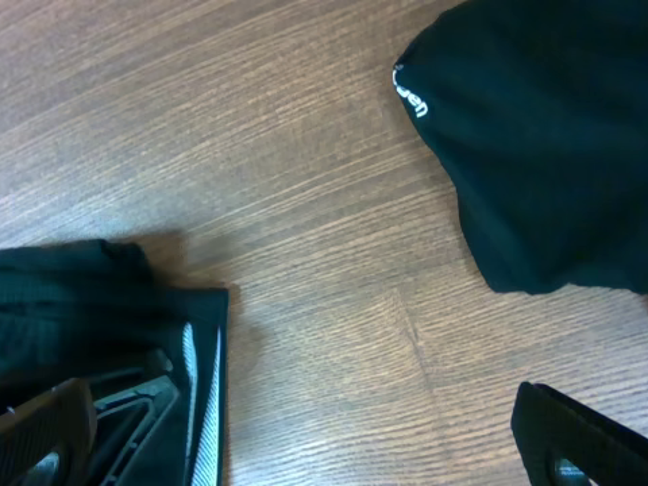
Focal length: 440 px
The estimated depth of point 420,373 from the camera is 9.0 inches.
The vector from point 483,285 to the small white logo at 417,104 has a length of 3.8 inches.
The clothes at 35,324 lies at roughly 9.4 inches from the camera.
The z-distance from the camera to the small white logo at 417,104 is 8.3 inches.
